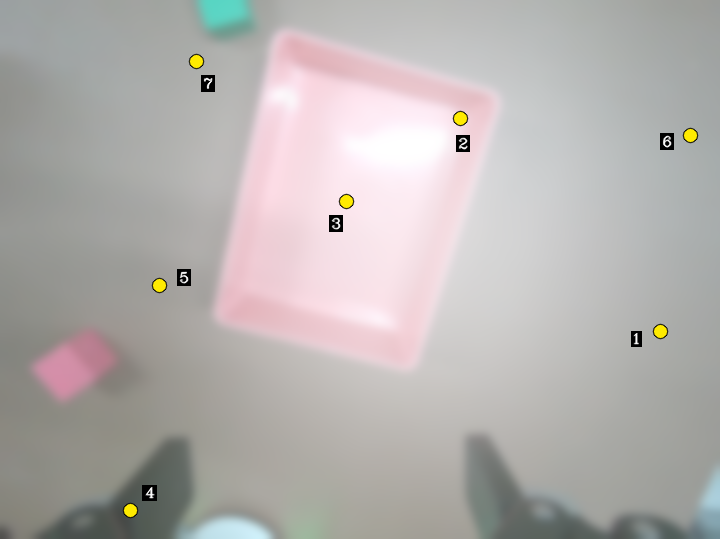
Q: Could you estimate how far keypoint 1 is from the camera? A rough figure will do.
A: 64 centimeters.
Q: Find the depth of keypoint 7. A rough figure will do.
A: 56 centimeters.
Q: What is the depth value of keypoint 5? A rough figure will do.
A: 62 centimeters.
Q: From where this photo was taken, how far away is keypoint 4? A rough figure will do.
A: 11 centimeters.
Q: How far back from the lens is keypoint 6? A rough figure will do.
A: 58 centimeters.
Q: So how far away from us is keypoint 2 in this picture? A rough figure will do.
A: 58 centimeters.
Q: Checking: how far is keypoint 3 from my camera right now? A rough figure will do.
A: 60 centimeters.
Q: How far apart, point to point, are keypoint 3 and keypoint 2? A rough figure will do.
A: 17 centimeters.
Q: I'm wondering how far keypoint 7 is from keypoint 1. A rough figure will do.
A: 70 centimeters.
